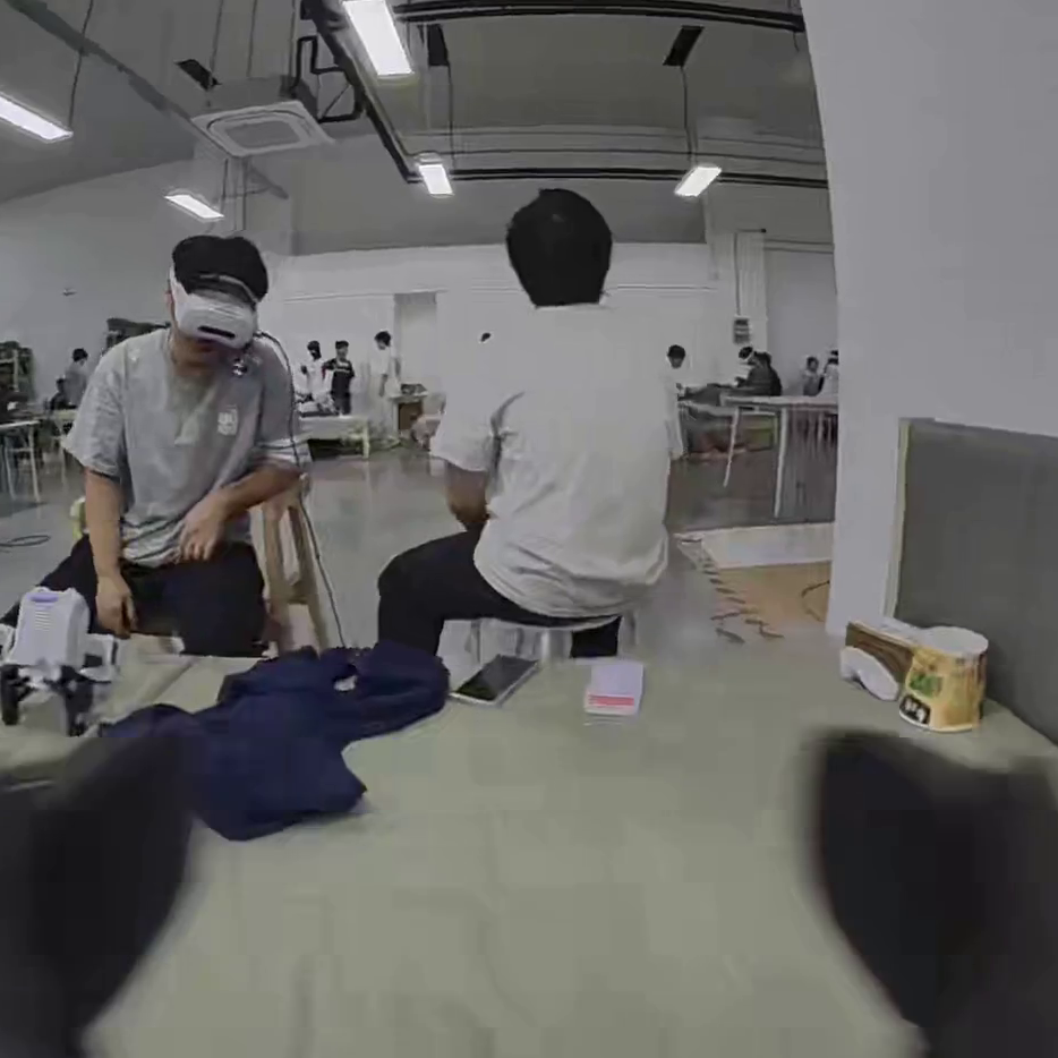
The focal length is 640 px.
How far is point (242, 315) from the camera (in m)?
1.159
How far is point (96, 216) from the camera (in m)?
8.211
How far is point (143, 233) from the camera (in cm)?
830.5
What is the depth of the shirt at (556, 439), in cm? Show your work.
Actual span ≈ 57.2 cm
Endpoints: (547, 309), (570, 617)
Apparent span = √((570 - 547)² + (617 - 309)²) = 309 px
Distance = focal length × actual span / apparent span = 640 × 57.2 / 309 = 118.5 cm
